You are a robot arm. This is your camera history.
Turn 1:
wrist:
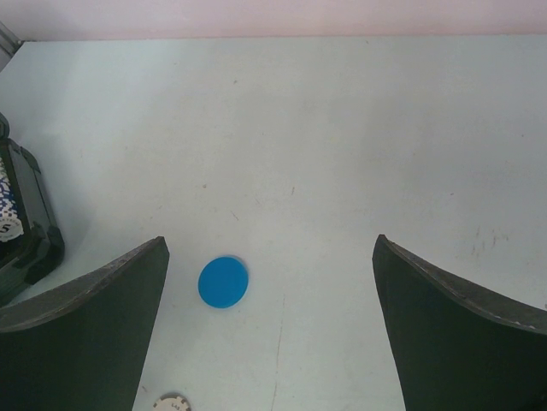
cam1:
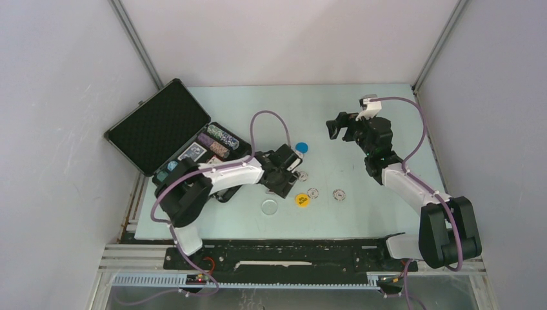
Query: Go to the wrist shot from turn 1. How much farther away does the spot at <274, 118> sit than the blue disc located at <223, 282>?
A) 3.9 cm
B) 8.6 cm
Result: B)
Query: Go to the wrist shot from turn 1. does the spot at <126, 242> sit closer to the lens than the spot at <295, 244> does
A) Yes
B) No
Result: B)
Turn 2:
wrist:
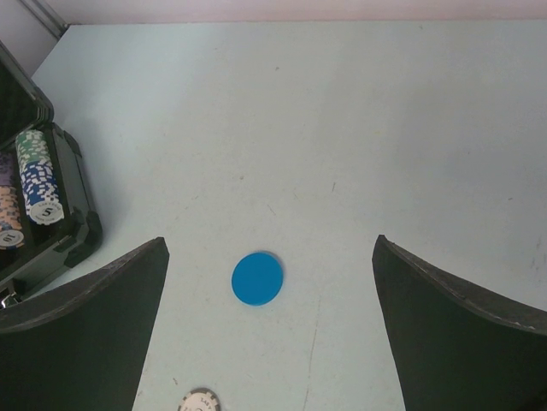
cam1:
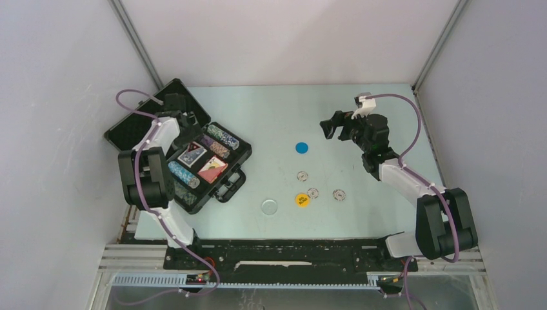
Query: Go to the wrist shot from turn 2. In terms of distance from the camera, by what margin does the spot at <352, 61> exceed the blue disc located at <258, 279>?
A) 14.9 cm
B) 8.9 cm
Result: B)
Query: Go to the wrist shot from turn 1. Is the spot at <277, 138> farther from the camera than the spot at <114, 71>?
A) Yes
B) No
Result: B)
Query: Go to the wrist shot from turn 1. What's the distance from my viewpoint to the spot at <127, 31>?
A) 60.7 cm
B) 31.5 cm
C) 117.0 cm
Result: A)
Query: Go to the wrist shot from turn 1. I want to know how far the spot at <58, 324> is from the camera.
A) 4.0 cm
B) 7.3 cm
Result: B)
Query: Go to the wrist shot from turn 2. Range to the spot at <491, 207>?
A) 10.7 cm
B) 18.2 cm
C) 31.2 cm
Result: C)
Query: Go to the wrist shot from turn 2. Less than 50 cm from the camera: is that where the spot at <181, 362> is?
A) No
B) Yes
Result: B)
